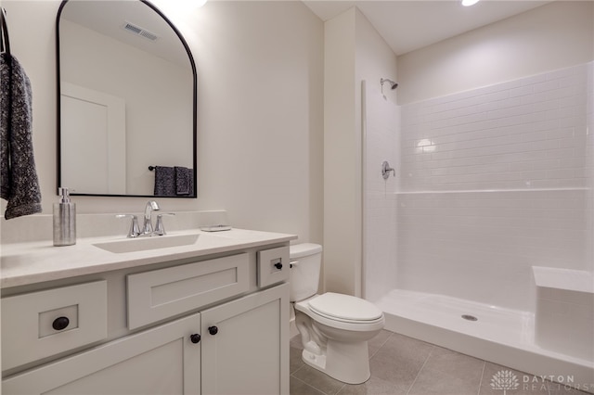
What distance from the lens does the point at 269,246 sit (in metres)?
1.14

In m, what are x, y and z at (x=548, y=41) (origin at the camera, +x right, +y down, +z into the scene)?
(2.03, -1.26, 2.24)

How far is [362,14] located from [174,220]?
85.7 inches

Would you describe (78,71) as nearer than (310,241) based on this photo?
Yes

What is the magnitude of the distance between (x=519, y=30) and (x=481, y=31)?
11.0 inches

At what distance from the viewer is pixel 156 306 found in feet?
2.52

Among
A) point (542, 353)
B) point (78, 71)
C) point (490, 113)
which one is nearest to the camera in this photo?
point (78, 71)

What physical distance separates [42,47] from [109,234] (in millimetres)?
728

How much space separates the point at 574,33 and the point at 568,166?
3.37 ft

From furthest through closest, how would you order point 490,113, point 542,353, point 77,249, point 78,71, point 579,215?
point 490,113 > point 579,215 > point 542,353 > point 78,71 > point 77,249

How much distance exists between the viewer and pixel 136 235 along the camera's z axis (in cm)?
115

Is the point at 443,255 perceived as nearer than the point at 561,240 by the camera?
No

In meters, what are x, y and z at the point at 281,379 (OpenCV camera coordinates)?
(-0.06, 0.76, 1.16)

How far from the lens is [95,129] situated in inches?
45.2

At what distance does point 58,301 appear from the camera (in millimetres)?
601

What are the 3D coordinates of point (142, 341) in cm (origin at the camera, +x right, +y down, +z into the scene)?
(-41, 38, 74)

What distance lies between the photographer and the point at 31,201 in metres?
0.73

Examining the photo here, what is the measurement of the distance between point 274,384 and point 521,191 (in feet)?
7.90

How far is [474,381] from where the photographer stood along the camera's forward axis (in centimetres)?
158

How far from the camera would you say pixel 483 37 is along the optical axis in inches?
98.5

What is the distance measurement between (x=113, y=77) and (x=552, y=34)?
3114mm

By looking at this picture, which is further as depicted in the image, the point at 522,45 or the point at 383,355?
the point at 522,45

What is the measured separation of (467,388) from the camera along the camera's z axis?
5.02 ft
